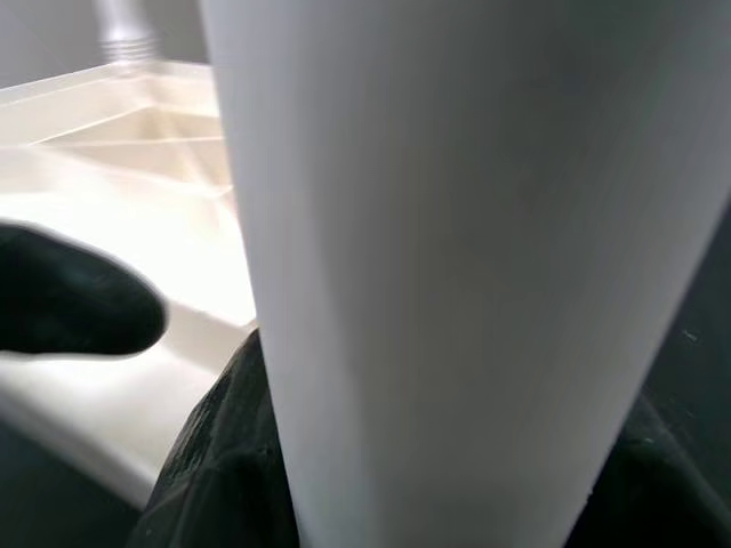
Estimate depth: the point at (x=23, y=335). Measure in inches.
Approximately 3.8 inches.
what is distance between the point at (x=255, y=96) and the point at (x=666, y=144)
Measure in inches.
Approximately 1.6 inches.
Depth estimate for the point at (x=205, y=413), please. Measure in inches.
Approximately 2.5 inches.
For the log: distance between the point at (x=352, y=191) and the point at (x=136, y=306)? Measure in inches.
Approximately 3.0 inches.
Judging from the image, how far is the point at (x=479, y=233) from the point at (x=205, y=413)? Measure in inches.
Approximately 1.8 inches.
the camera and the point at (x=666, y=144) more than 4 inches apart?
No.
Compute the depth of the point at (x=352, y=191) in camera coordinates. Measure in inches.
Approximately 1.9 inches.
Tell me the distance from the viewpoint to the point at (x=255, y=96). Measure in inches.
Approximately 1.8 inches.
